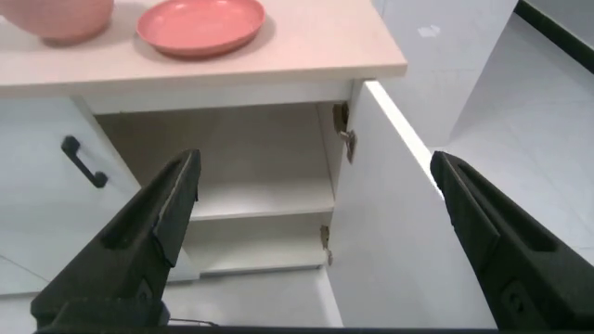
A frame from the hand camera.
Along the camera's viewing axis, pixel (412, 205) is 13 in out.
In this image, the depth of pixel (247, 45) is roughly 16 in.
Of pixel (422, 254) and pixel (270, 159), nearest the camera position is pixel (422, 254).
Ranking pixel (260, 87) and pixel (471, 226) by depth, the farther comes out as pixel (260, 87).
